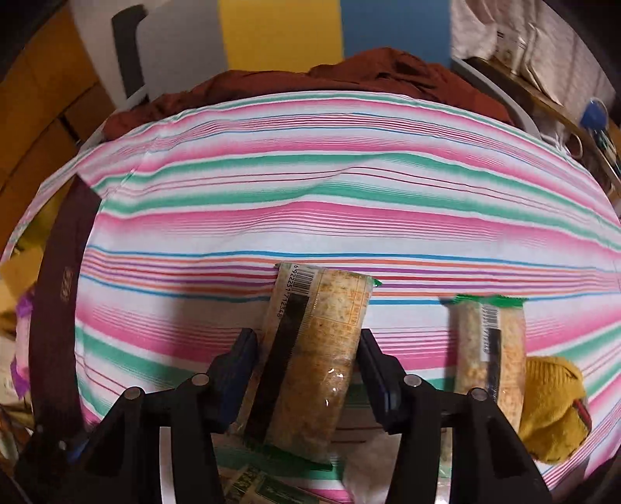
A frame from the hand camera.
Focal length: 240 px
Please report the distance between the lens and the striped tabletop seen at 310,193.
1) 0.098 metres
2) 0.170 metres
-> 2
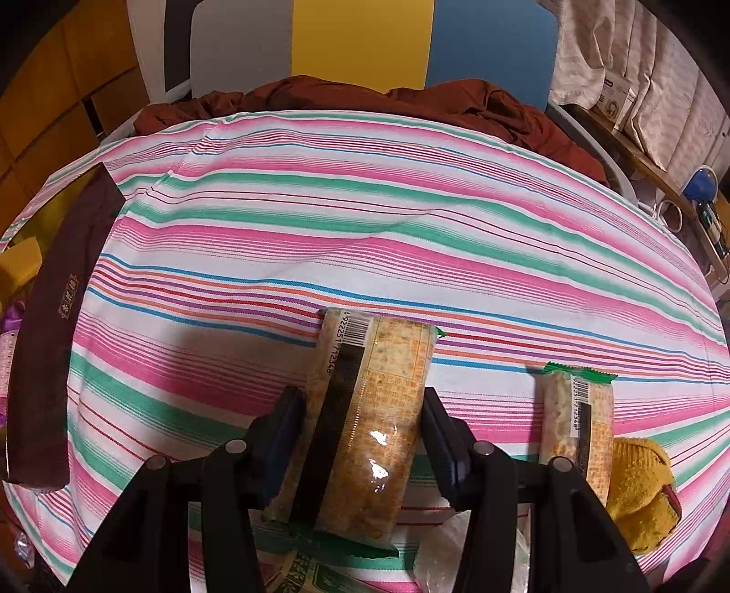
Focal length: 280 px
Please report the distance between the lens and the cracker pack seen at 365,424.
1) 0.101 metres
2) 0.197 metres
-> 1
